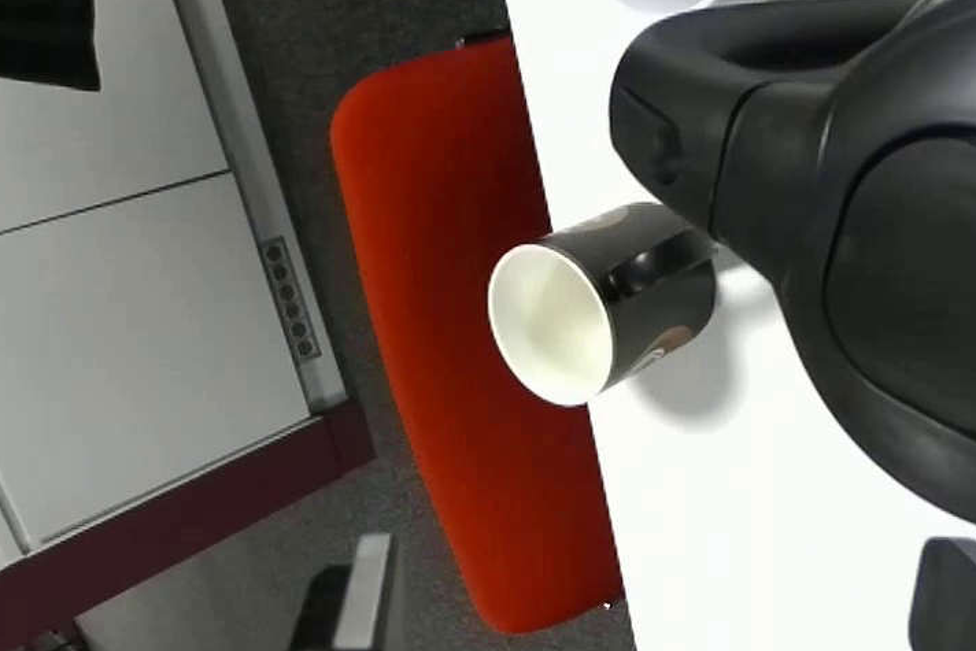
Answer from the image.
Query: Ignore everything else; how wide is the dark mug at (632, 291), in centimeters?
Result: 8.1 cm
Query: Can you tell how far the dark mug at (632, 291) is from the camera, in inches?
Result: 18.1 in
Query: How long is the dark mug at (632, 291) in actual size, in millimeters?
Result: 125 mm
